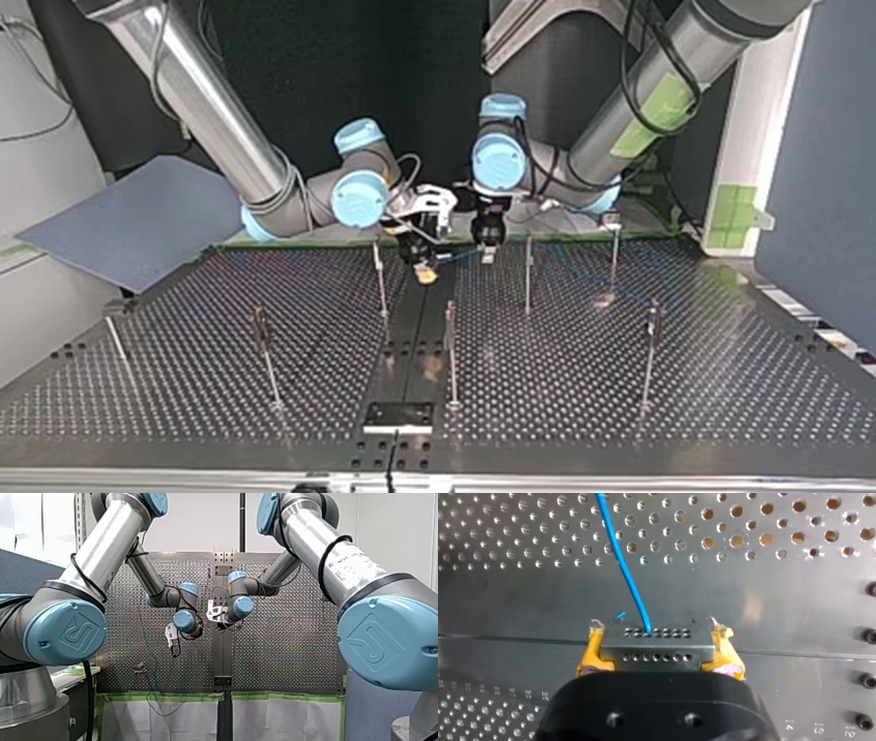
[request] Measure the straight-line distance from the spot at 454,668 to the connector at pixel 655,658. Give it in millimetres. Roughly is fine. Don't use digits.
[reply] three hundred twelve millimetres
[request] What's the as-the-crow-flies distance from the spot at 481,509 to the spot at 695,596? Give it in millimetres. Roughly is fine. Don't use digits.
[reply] two hundred twelve millimetres
[request] the camera and the connector at pixel 655,658 less than 90 millimetres apart? Return a boolean.
[reply] false
[request] Measure the straight-line distance from the spot at 682,652 to the spot at 553,523. Give it in millimetres. Roughly is fine. Don't use digits.
[reply] one hundred ninety-nine millimetres
[request] Let me know the depth of the spot at 553,523. Give it in millimetres. Roughly is fine. Don't use digits.
[reply] two hundred sixty-two millimetres
[request] What's the depth of the spot at 481,509 in this frame? Give it in millimetres. Roughly is fine. Don't use digits.
[reply] two hundred eighty-three millimetres
[request] what is distance of the spot at 695,596 to the camera
Give it in millimetres. Roughly is fine. Don't use digits.
[reply] two hundred thirty-five millimetres
[request] What's the as-the-crow-flies distance from the spot at 745,728 to the spot at 792,690? Give it in millimetres. Roughly is fine. Don't use digits.
[reply] one hundred seventy-five millimetres
